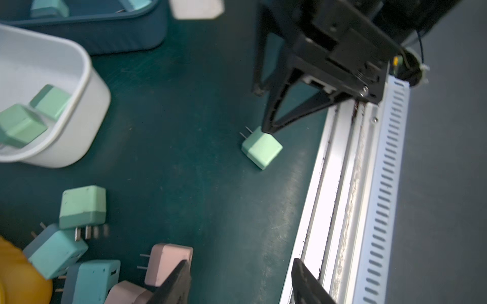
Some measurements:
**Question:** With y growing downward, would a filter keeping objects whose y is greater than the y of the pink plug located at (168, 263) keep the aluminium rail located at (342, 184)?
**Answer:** no

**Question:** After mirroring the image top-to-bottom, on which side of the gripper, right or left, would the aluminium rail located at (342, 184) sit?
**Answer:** right

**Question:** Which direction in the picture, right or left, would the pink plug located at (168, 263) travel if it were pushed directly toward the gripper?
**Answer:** right

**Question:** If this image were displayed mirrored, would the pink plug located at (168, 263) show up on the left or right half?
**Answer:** right

